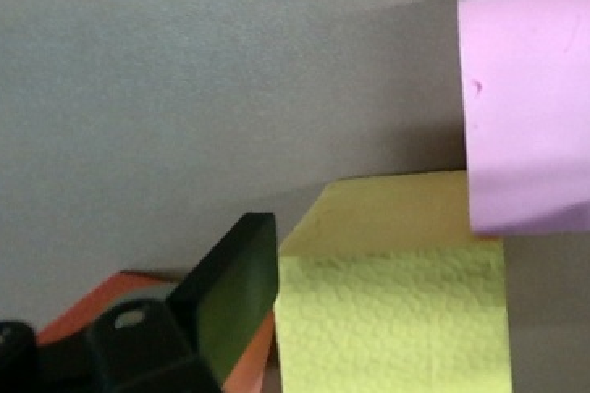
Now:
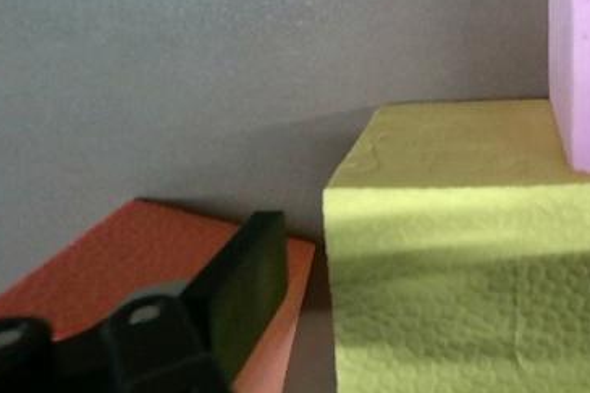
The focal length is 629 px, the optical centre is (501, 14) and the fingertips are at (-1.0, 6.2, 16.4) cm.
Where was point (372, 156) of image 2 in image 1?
[315, 227]
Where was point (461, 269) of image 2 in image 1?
[383, 319]
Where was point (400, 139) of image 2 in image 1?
[341, 211]
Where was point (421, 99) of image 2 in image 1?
[366, 174]
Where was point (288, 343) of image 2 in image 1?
[256, 391]
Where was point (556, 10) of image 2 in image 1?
[465, 100]
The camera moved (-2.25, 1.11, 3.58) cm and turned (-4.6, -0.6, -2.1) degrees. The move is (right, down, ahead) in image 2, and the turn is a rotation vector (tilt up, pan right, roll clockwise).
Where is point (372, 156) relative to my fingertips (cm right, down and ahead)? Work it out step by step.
Same point in image 1: (315, 227)
Lens distortion: small
With the camera's turn undone = (315, 227) rotated by (4.6, 0.6, 2.1) degrees = (320, 165)
Disparity in x = 320 - 372 = -52 px
Pixels from centre = 320 - 501 = -181 px
Depth = (focal length * move right - pixels from centre * move ahead) / disparity = (629 * (-2.25) - (-181) * 3.58) / (-52) = (-1415.25 - (-647.98)) / (-52) = -767.27 / (-52) = 14.8 cm
Right of the camera = (x - centre x) * depth / focal length = (372 - 501) * 14.8 / 629 = -3.0 cm
Down from the camera = (y - centre y) * depth / focal length = (156 - 14) * 14.8 / 629 = 3.3 cm
Offset = (right, down, depth) - fingertips = (-3.0, 3.3, 14.8) - (-1.0, 6.2, 16.4) = (-2.0, -2.9, -1.6) cm
Between the fingers? no
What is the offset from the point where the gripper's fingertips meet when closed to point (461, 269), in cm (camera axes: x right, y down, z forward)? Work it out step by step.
Same point in image 1: (383, 319)
Lens distortion: small
With the camera's turn undone = (383, 319) rotated by (4.6, 0.6, 2.1) degrees = (384, 254)
Disparity in x = 384 - 461 = -77 px
Pixels from centre = 384 - 501 = -117 px
Depth = (focal length * move right - pixels from centre * move ahead) / disparity = (629 * (-2.25) - (-117) * 3.58) / (-77) = (-1415.25 - (-418.86)) / (-77) = -996.39 / (-77) = 12.9 cm
Right of the camera = (x - centre x) * depth / focal length = (461 - 501) * 12.9 / 629 = -0.8 cm
Down from the camera = (y - centre y) * depth / focal length = (269 - 14) * 12.9 / 629 = 5.2 cm
Offset = (right, down, depth) - fingertips = (-0.8, 5.2, 12.9) - (-1.0, 6.2, 16.4) = (0.2, -1.0, -3.5) cm
Between the fingers? maybe
